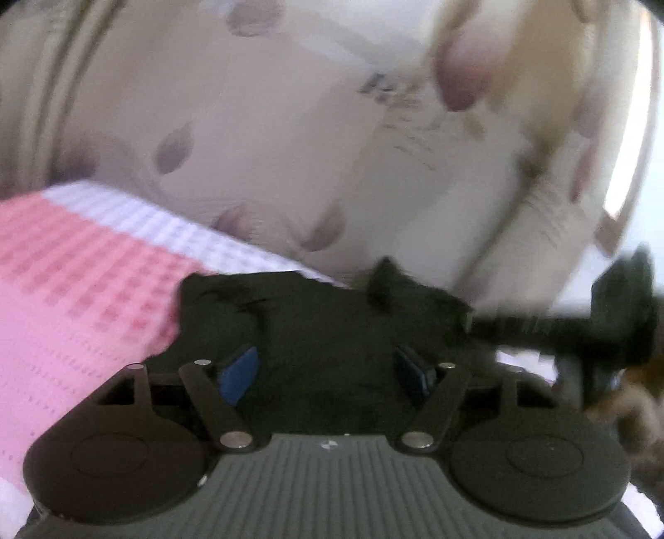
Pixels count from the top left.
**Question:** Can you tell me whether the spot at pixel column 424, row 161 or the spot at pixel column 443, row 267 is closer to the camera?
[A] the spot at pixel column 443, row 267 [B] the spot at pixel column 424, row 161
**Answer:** B

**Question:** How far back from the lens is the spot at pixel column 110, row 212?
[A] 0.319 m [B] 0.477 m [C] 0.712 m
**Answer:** A

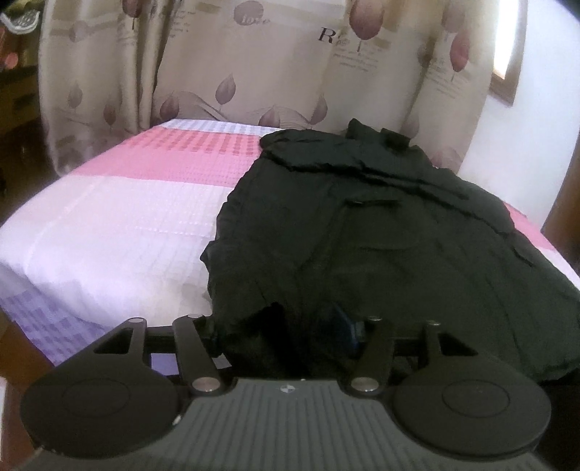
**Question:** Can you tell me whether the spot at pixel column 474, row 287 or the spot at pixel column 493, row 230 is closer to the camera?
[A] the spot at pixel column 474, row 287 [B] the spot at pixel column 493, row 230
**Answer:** A

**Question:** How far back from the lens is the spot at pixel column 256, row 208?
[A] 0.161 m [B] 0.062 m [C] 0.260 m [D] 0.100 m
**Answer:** C

